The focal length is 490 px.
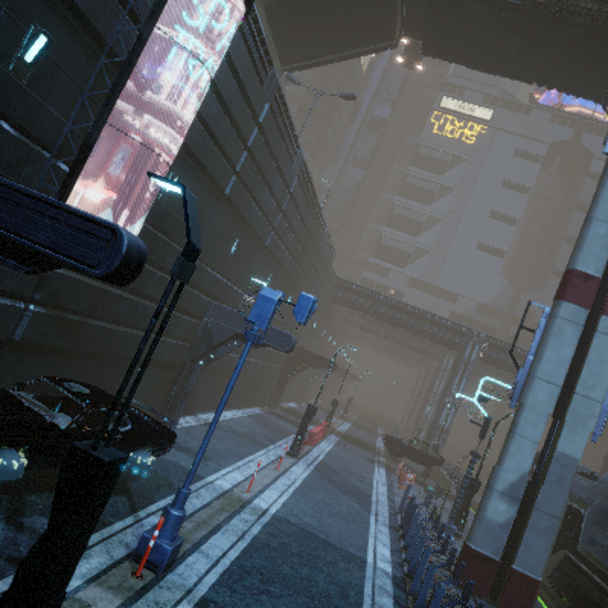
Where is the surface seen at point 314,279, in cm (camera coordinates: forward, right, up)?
(3460, 73, 176)

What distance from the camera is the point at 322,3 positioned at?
21.1 metres

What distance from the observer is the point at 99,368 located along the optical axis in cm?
1372

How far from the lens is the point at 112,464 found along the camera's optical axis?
5.38 meters

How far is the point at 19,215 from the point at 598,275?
1552 centimetres

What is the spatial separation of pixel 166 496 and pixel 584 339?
41.6ft

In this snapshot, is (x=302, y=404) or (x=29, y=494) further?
(x=302, y=404)

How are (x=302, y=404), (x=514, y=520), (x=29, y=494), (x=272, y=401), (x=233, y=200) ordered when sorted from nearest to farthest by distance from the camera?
(x=29, y=494) → (x=514, y=520) → (x=233, y=200) → (x=272, y=401) → (x=302, y=404)

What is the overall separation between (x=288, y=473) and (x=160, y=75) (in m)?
14.6

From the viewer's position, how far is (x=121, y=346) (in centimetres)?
1392

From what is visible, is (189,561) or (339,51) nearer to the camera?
(189,561)

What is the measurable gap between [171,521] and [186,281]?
4939 mm

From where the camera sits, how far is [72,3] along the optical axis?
8290 millimetres

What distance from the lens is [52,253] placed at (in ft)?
20.4

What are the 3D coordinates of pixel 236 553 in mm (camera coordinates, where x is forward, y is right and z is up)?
(10398, -1427, -5275)

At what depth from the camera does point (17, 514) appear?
835 cm

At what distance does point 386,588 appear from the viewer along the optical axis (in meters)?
12.0

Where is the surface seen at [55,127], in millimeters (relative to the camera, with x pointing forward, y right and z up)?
(9164, -4692, 3342)

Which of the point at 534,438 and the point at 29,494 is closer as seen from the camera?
the point at 29,494

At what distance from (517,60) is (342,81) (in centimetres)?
5682

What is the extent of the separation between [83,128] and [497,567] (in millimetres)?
15579

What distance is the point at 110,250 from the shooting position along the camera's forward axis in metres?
6.16

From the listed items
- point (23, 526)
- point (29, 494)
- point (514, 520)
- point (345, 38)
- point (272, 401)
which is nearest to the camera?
point (23, 526)
